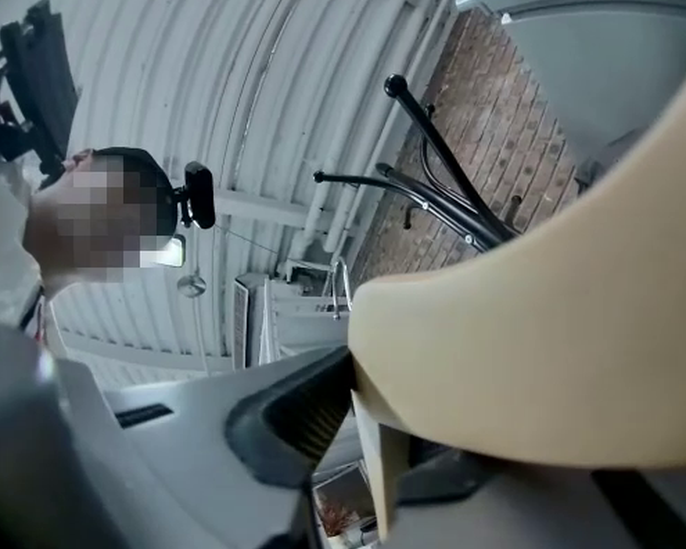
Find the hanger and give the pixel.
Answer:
[591, 312]

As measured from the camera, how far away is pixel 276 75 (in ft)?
3.416

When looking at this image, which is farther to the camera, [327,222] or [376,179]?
[327,222]

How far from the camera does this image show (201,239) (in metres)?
1.558

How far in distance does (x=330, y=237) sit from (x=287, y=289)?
1.813 ft

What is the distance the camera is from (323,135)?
1.366 meters

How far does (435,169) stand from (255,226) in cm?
142.1

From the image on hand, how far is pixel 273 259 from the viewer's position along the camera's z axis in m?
1.889

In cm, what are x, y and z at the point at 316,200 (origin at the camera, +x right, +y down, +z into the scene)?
(-16.9, -45.3, 123.9)

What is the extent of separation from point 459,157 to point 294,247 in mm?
1228

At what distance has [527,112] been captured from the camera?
463 millimetres

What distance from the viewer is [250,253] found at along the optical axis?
1783 millimetres

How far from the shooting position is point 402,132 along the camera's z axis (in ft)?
3.783

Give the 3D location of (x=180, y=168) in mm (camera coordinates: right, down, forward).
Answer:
(-1212, -724, 1237)

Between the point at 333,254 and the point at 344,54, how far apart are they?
4.897 feet

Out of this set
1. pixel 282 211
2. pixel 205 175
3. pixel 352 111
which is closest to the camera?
pixel 205 175

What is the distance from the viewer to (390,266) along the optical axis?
1233 mm
